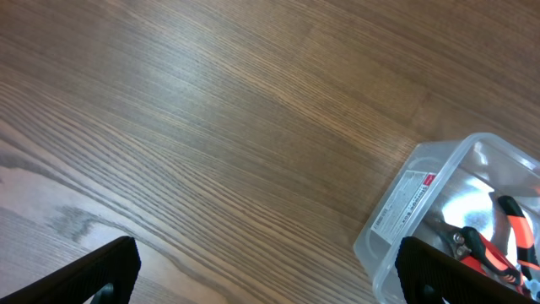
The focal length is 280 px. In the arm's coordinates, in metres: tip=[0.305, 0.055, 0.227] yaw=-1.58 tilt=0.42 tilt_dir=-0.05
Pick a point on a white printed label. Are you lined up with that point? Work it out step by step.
White printed label: at (415, 181)
Where the gripper would land: (265, 172)
Offset right in the image ≈ 0.155 m
Offset up in the image ≈ -0.003 m
Image right, in the arm's axes = (cos(yaw), sin(yaw)) = (cos(-1.58), sin(-1.58)) = (-0.009, -1.000)
Image up, in the arm's axes = (-sin(yaw), cos(yaw)) = (1.000, -0.009)
Move = offset right × image right + offset up × image up = 0.155 × (-0.009, -1.000) + (-0.003) × (1.000, -0.009) = (-0.004, -0.155) m
Target = tip + move = (0.305, 0.055) + (-0.004, -0.155) = (0.301, -0.100) m
Distance to move = √((-0.004)² + (-0.155)²) = 0.155 m
Lined up (within 0.02 m)? 0.155 ≥ 0.02, so no
